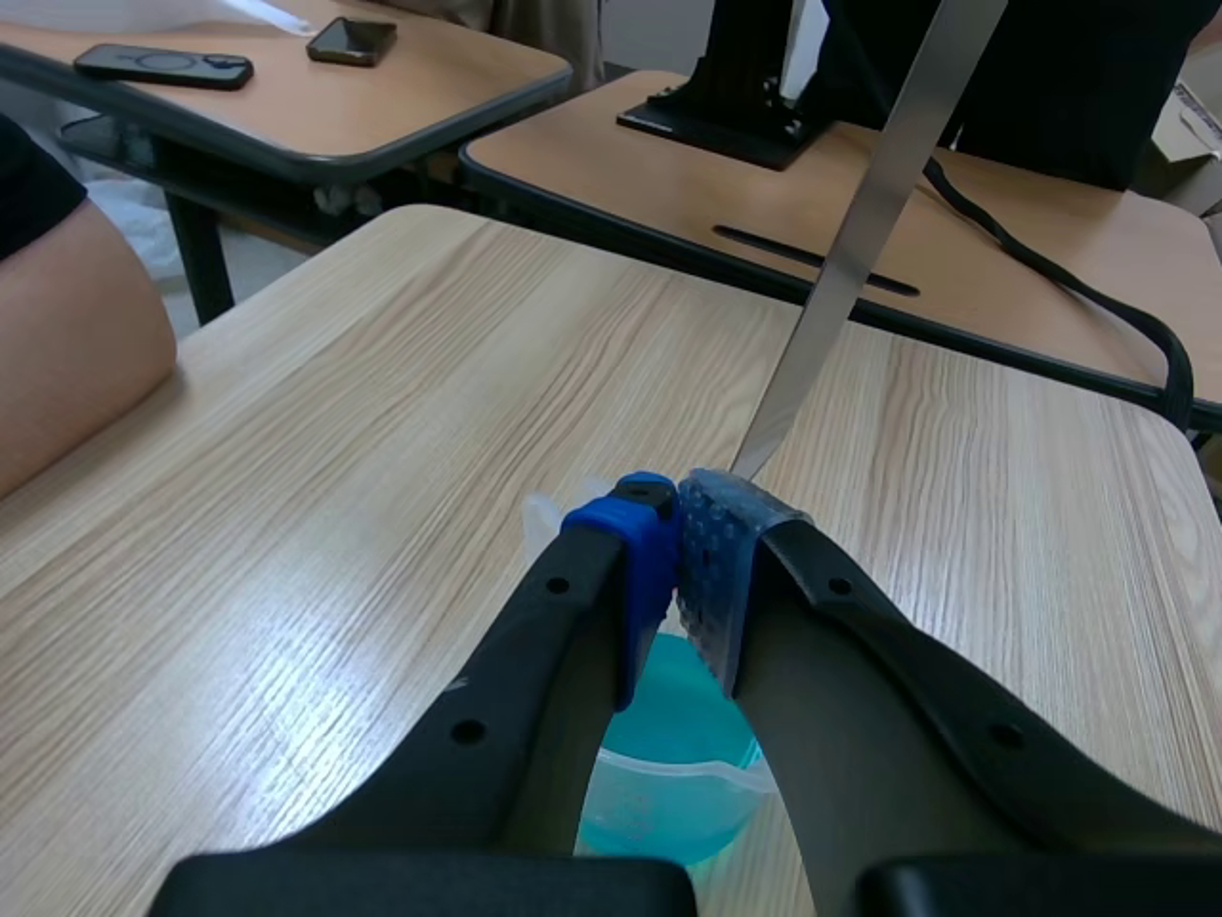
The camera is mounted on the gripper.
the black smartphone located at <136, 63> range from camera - 75 centimetres.
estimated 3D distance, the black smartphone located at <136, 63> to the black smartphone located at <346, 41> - 23 centimetres.
